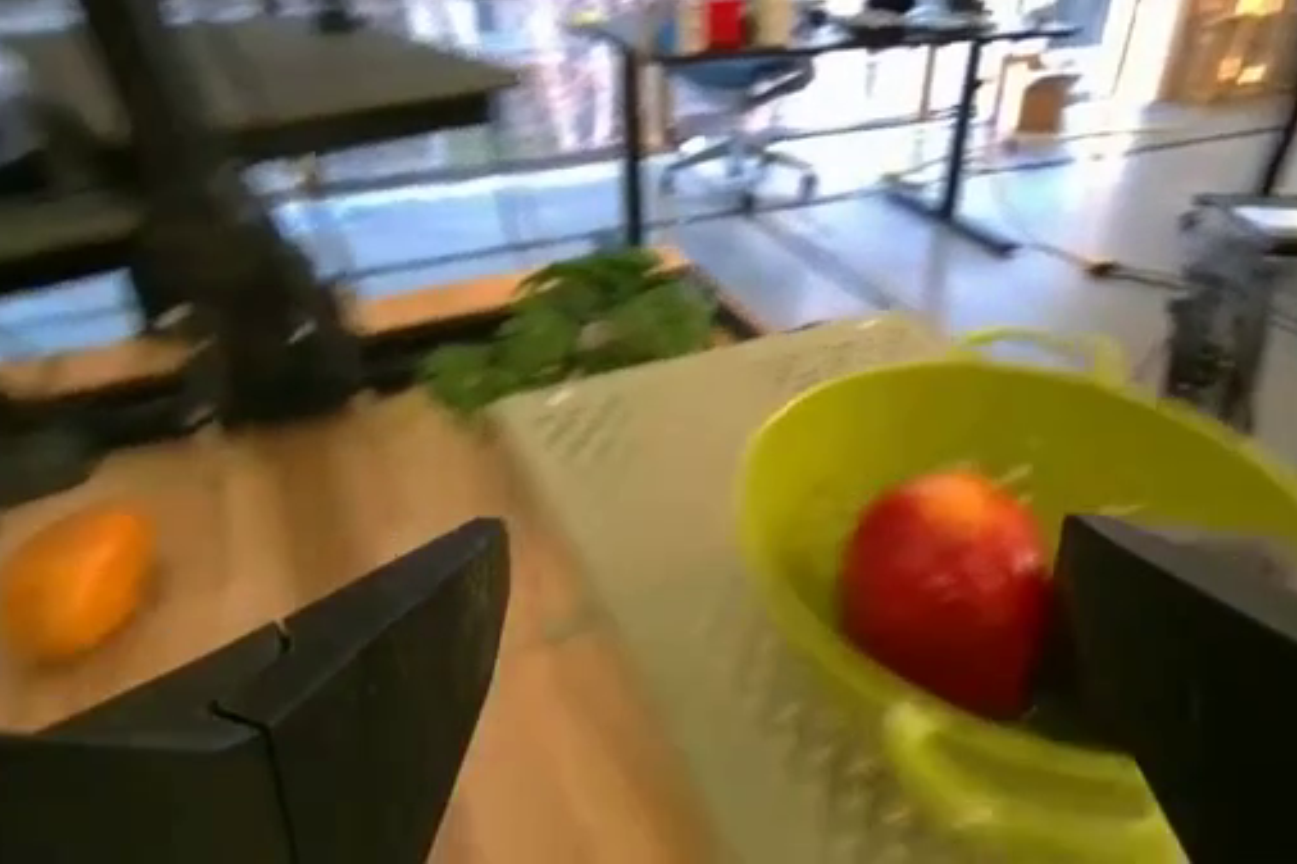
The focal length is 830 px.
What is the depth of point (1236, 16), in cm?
467.6
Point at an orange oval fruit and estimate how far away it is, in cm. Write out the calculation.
Location: (75, 578)
Edge pixels: (52, 527), (107, 637)
Span in the image = √((107 - 52)² + (637 - 527)²) = 123 px
Physical span ≈ 6.8 cm
Distance from the camera = focal length × physical span / span in the image = 830 × 6.8 / 123 = 45.9 cm
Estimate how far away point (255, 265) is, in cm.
56.1
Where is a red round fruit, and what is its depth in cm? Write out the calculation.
Location: (947, 578)
Edge pixels: (843, 565), (1046, 609)
Span in the image = √((1046 - 843)² + (609 - 565)²) = 208 px
Physical span ≈ 5.2 cm
Distance from the camera = focal length × physical span / span in the image = 830 × 5.2 / 208 = 20.8 cm
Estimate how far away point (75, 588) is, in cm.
42.0
